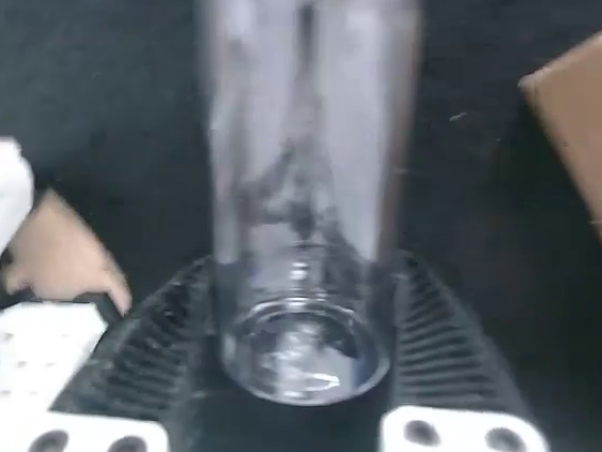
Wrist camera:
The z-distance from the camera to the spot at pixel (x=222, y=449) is 17.0 cm.
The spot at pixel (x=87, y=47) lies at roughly 15.9 cm from the camera.
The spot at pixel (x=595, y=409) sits 16.3 cm from the camera.
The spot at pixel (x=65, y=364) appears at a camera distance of 15.5 cm.
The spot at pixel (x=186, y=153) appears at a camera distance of 16.0 cm.
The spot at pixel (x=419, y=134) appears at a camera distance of 15.7 cm.
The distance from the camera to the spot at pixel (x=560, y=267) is 15.9 cm.
